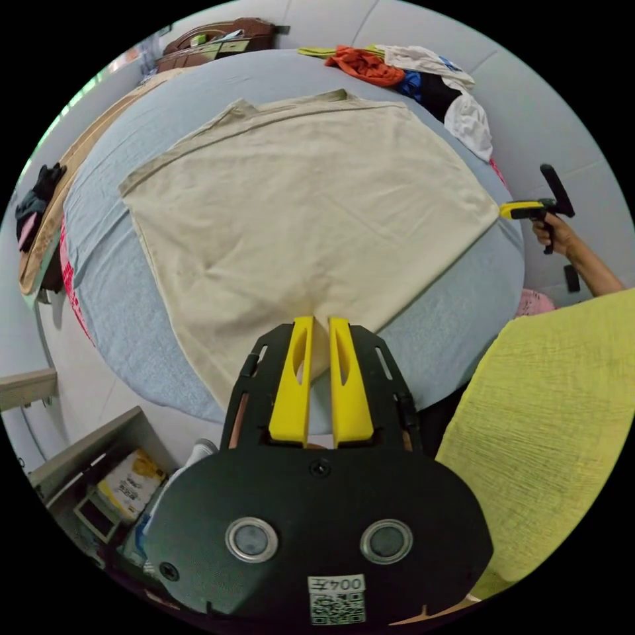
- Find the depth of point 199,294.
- 15.0 cm
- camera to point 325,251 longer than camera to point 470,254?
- No
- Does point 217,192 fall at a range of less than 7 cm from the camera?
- No
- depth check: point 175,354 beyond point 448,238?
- No
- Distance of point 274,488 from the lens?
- 4.0 cm
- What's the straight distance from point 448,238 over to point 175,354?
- 38.2 cm
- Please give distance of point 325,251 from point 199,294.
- 13.0 cm
